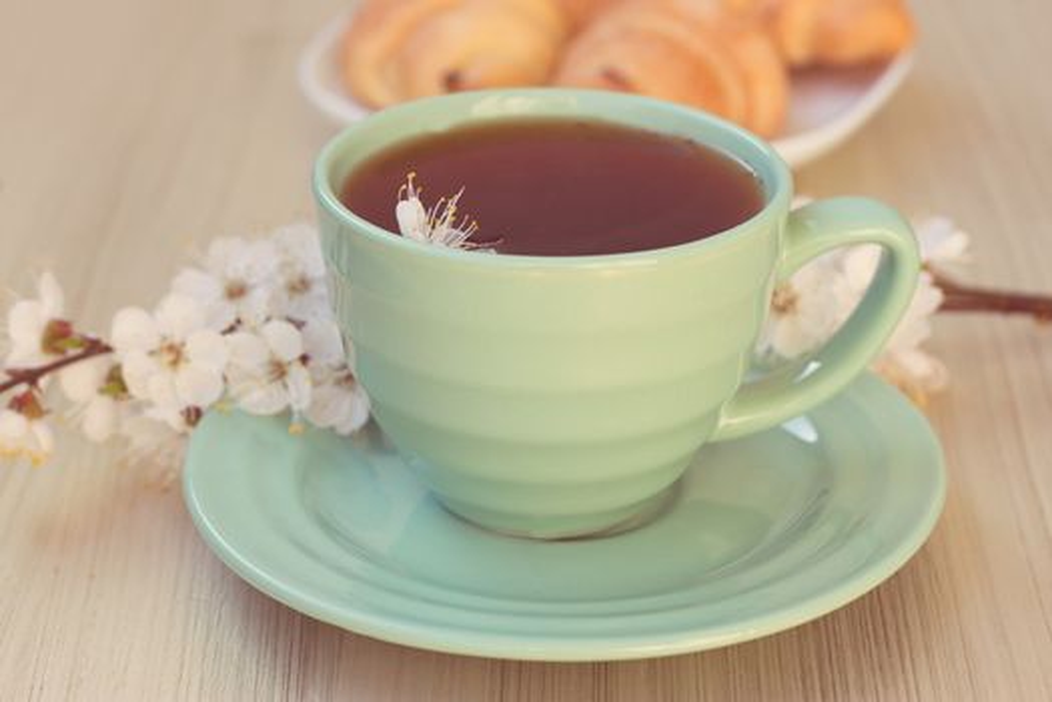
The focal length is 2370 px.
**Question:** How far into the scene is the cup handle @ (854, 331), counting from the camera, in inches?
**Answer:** Around 19.2 inches.

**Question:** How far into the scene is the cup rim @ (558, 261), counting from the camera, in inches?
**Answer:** Around 17.0 inches.

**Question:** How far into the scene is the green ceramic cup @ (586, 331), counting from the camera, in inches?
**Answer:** Around 17.2 inches.

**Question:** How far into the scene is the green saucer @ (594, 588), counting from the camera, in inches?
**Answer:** Around 17.9 inches.

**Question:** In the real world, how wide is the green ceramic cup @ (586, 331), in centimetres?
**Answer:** About 10.5 centimetres.

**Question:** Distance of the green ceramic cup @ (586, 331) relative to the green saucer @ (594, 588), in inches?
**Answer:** Straight line: 2.0 inches.

